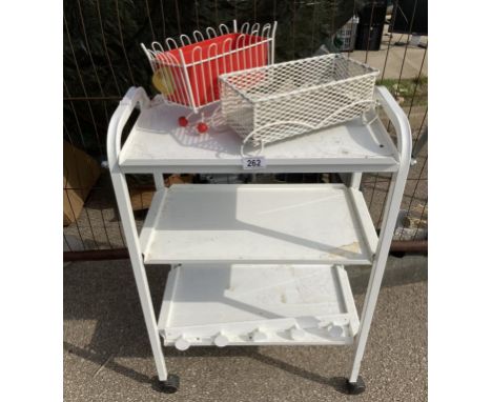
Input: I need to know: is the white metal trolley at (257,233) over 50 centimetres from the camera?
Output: Yep.
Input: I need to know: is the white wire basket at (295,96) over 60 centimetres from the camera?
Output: Yep.
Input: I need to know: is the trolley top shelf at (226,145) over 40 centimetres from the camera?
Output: Yep.
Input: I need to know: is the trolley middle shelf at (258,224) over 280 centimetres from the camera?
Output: Nope.
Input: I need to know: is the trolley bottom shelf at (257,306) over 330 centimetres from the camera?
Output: Nope.
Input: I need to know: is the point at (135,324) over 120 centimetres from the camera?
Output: Yep.
